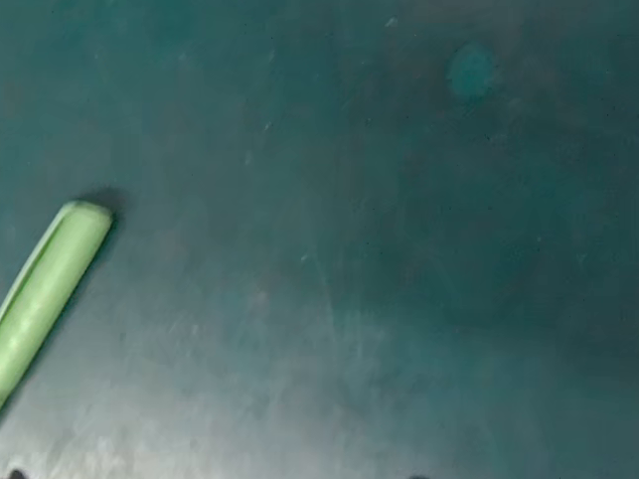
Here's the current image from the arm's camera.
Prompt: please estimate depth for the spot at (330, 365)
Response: 195 millimeters.

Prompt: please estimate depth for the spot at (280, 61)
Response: 196 millimeters.

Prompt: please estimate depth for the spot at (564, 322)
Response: 191 millimeters.

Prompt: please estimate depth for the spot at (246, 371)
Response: 197 millimeters.

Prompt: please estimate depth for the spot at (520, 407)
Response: 192 millimeters.

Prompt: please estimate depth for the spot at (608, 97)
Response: 190 millimeters.

